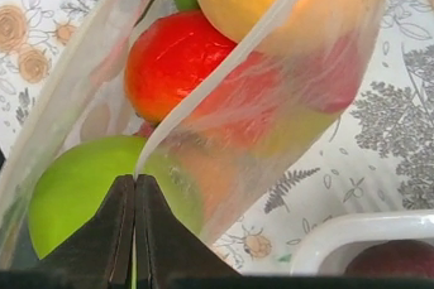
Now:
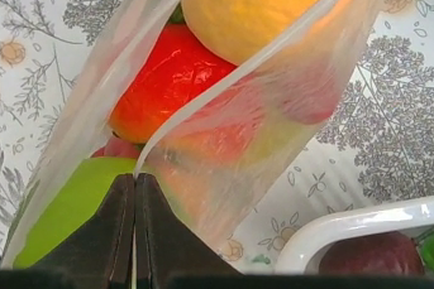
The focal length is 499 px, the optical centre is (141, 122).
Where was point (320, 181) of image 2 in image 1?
[358, 186]
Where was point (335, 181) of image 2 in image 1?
[374, 188]
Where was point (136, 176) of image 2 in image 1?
on the gripper
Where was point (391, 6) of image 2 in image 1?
out of view
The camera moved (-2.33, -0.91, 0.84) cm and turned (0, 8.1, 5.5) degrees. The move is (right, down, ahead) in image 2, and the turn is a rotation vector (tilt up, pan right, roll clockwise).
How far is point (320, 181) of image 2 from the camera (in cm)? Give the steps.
Same point in image 1: (358, 186)
Lens distortion: small
With the camera's turn undone = (358, 186) rotated by (0, -8.1, -5.5) degrees = (283, 166)
Parallax in x = 283 - 320 = -37 px
Pixels from centre = 283 - 141 = 142 px
Depth = (focal length * move right - pixels from centre * move ahead) / parallax = (499 * (-2.33) - 142 * 0.84) / (-37) = (-1162.67 - 119.28) / (-37) = -1281.95 / (-37) = 34.6 cm
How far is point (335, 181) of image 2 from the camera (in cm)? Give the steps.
Same point in image 1: (374, 188)
Lens distortion: small
With the camera's turn undone = (374, 188) rotated by (0, -8.1, -5.5) degrees = (298, 166)
Parallax in x = 298 - 335 = -37 px
Pixels from centre = 298 - 141 = 157 px
Depth = (focal length * move right - pixels from centre * move ahead) / parallax = (499 * (-2.33) - 157 * 0.84) / (-37) = (-1162.67 - 131.88) / (-37) = -1294.55 / (-37) = 35.0 cm
